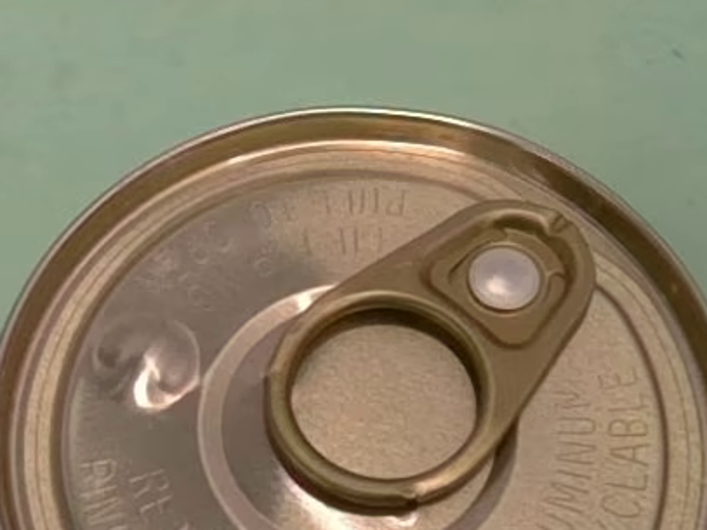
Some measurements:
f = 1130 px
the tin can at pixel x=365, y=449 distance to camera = 10 centimeters.
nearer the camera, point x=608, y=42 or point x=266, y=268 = Point x=266, y=268.
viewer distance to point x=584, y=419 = 10 centimeters.
